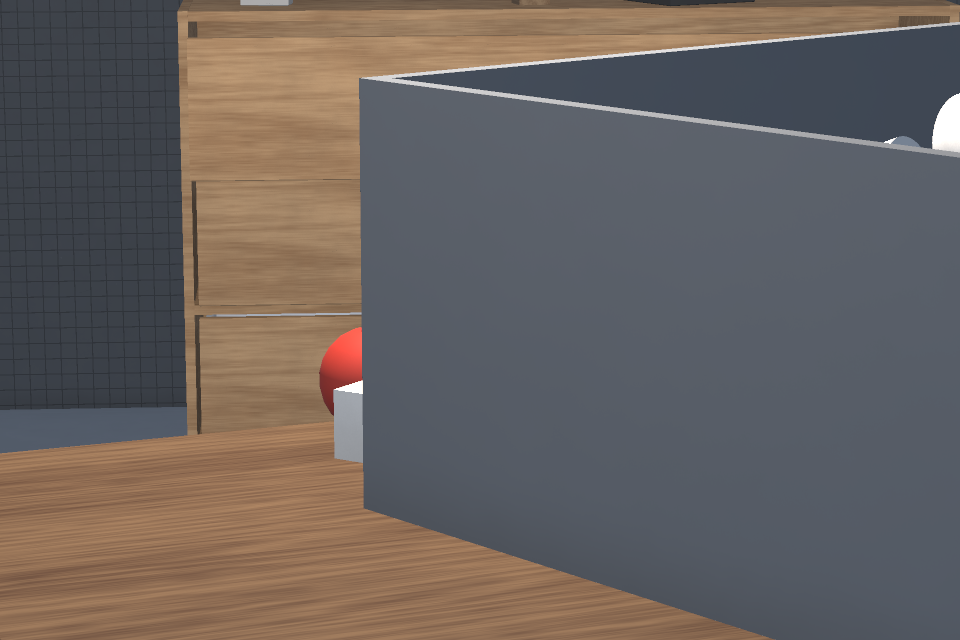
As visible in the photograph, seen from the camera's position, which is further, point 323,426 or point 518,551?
point 323,426

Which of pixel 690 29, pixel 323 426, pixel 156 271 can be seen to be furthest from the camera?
pixel 156 271

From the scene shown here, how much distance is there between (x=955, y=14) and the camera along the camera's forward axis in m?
2.966

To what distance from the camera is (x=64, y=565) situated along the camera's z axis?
4.279ft

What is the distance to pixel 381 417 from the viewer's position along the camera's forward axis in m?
1.383

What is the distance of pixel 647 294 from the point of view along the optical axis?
4.014ft

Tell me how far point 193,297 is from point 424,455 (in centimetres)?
164.0

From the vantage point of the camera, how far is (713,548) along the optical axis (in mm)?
1213

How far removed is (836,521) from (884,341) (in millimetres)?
84

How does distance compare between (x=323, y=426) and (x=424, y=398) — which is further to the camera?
(x=323, y=426)

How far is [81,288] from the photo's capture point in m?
4.589

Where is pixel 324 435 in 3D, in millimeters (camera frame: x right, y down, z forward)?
(-88, 65, 1557)

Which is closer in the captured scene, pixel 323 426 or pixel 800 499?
pixel 800 499

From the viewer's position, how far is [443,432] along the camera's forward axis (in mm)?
1346

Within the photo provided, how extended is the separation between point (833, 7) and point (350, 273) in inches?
23.34

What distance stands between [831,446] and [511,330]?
0.667 ft

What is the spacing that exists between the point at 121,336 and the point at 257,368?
5.471 ft

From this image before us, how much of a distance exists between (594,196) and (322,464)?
31.6 cm

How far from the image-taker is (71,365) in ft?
15.135

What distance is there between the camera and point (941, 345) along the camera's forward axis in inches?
43.23

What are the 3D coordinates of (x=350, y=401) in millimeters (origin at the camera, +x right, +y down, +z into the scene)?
(-70, 44, 1493)

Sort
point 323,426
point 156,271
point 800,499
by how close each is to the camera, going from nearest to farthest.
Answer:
point 800,499 → point 323,426 → point 156,271

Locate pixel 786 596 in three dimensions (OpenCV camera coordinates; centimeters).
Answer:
(13.2, 11.9, 118.2)
